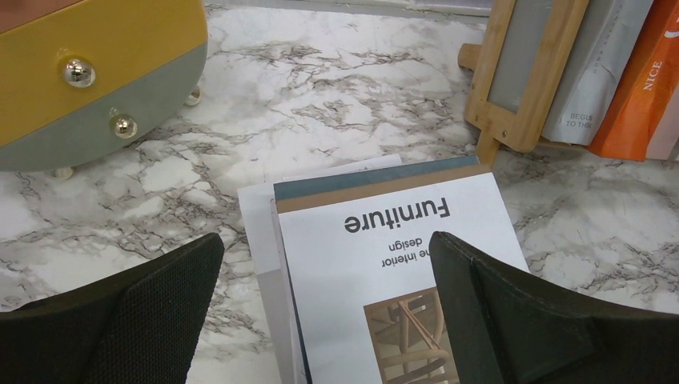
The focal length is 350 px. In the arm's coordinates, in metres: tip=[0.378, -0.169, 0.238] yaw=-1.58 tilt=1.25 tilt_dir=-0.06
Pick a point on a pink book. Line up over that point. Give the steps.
Pink book: at (656, 150)
Spot straight below the gripper: (313, 266)
Error right in the picture ≈ 0.296 m
Error up in the picture ≈ 0.107 m
Picture right, in the arm's axes = (cos(yaw), sin(yaw)) = (cos(-1.58), sin(-1.58)) = (-0.009, -1.000)
Picture up, in the arm's axes = (-sin(yaw), cos(yaw)) = (1.000, -0.009)
Move = error right · picture right + error up · picture up = 0.296 · (-0.009, -1.000) + 0.107 · (1.000, -0.009) = (0.104, -0.297) m
New position = tip + move = (0.378, -0.169) + (0.104, -0.297) = (0.482, -0.466) m
Distance to move = √(0.104² + (-0.297)²) = 0.315 m
Lined up already (within 0.02 m)? 0.315 ≥ 0.02, so no
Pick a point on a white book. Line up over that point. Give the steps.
White book: at (357, 231)
Spot straight below the gripper: (313, 266)
Error right in the picture ≈ 0.028 m
Error up in the picture ≈ 0.022 m
Picture right, in the arm's axes = (cos(yaw), sin(yaw)) = (cos(-1.58), sin(-1.58)) = (-0.009, -1.000)
Picture up, in the arm's axes = (-sin(yaw), cos(yaw)) = (1.000, -0.009)
Move = error right · picture right + error up · picture up = 0.028 · (-0.009, -1.000) + 0.022 · (1.000, -0.009) = (0.022, -0.028) m
New position = tip + move = (0.378, -0.169) + (0.022, -0.028) = (0.400, -0.197) m
Distance to move = √(0.022² + (-0.028)²) = 0.036 m
Lined up already (within 0.02 m)? 0.036 ≥ 0.02, so no
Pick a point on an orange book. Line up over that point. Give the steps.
Orange book: at (644, 91)
Spot straight below the gripper: (313, 266)
Error right in the picture ≈ 0.253 m
Error up in the picture ≈ 0.134 m
Picture right, in the arm's axes = (cos(yaw), sin(yaw)) = (cos(-1.58), sin(-1.58)) = (-0.009, -1.000)
Picture up, in the arm's axes = (-sin(yaw), cos(yaw)) = (1.000, -0.009)
Move = error right · picture right + error up · picture up = 0.253 · (-0.009, -1.000) + 0.134 · (1.000, -0.009) = (0.132, -0.254) m
New position = tip + move = (0.378, -0.169) + (0.132, -0.254) = (0.510, -0.423) m
Distance to move = √(0.132² + (-0.254)²) = 0.286 m
Lined up already (within 0.02 m)? 0.286 ≥ 0.02, so no
